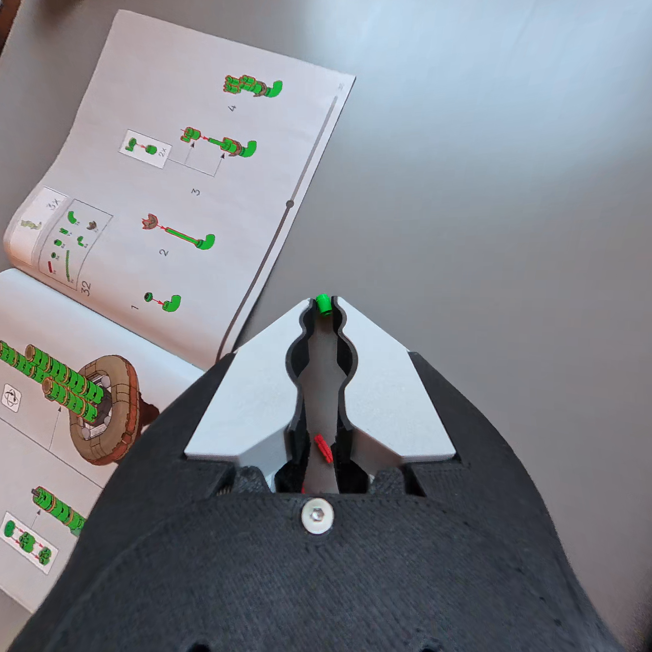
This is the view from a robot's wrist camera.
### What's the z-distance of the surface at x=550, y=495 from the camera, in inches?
5.3 in

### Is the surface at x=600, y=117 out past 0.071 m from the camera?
yes

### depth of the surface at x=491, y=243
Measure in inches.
5.7 in

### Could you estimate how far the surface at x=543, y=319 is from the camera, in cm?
13.8 cm

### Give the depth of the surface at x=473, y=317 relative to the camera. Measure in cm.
14.4 cm

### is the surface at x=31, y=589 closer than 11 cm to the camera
no

